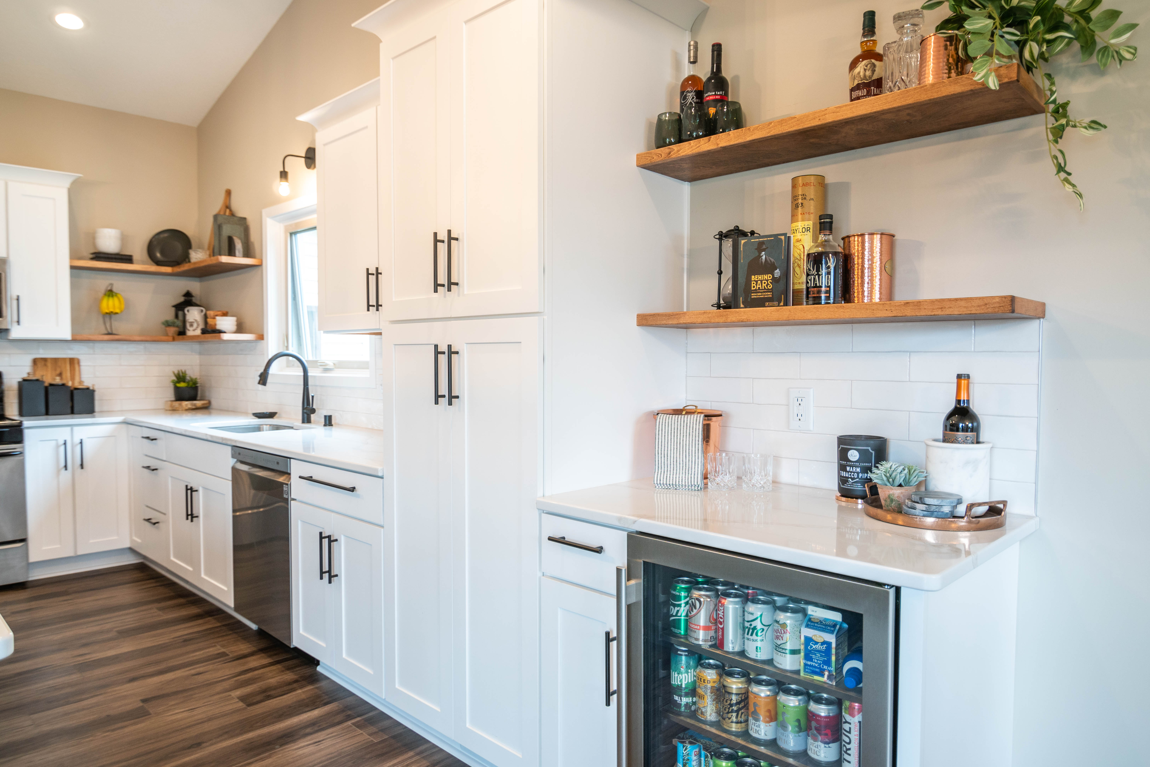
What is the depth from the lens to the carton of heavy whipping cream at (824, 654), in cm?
135.5
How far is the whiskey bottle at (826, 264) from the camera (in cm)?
177.2
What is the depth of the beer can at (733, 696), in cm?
151.4
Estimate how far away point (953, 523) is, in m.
1.511
